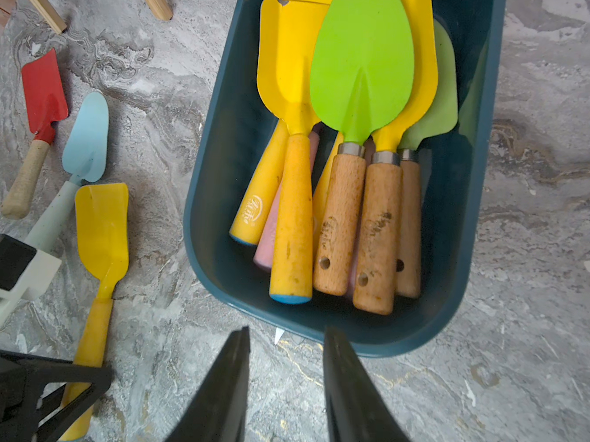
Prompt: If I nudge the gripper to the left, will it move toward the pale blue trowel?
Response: Yes.

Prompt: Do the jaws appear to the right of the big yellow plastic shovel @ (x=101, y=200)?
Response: Yes.

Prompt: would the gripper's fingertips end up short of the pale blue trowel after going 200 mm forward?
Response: Yes.

